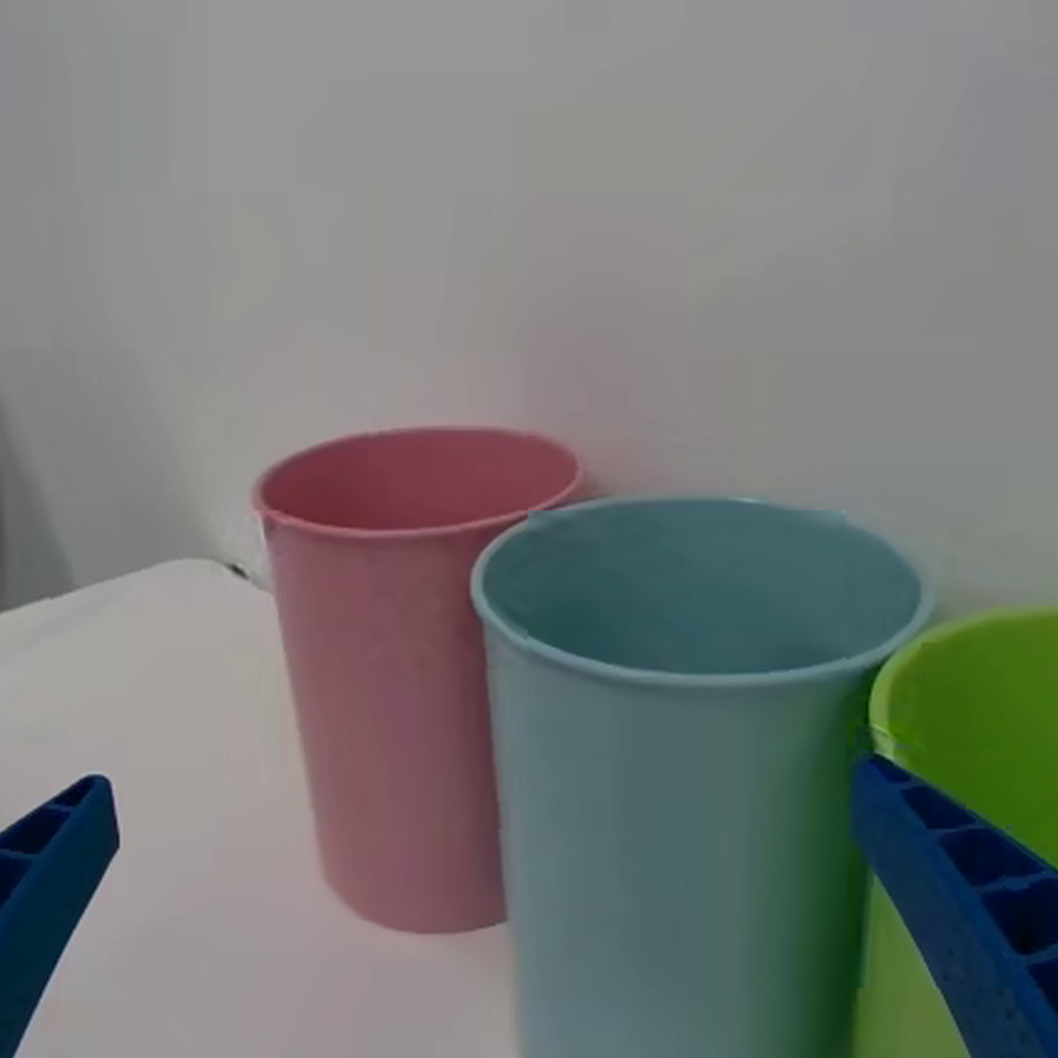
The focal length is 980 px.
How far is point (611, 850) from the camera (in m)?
0.325
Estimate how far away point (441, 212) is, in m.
0.570
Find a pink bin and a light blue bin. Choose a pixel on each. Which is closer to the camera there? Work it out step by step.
Pink bin: pixel (402, 688), depth ≈ 44.2 cm
Light blue bin: pixel (690, 810), depth ≈ 30.6 cm
Comparison: 30.6 < 44.2
Answer: light blue bin
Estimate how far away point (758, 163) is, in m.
0.407
